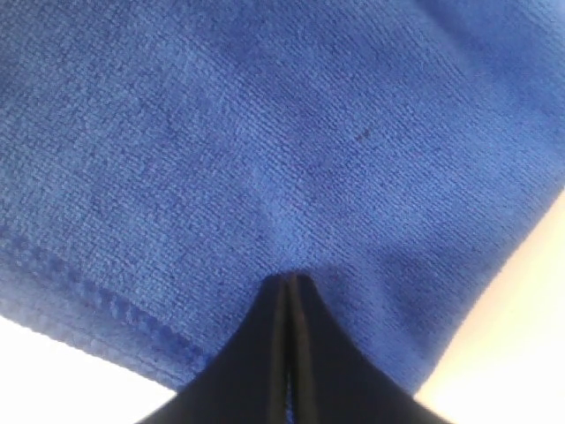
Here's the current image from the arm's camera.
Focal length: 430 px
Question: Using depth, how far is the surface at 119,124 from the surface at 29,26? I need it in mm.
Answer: 28

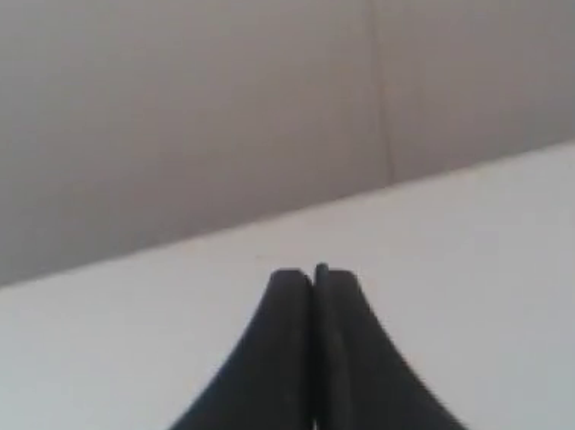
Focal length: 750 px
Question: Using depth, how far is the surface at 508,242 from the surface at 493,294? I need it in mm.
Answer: 72

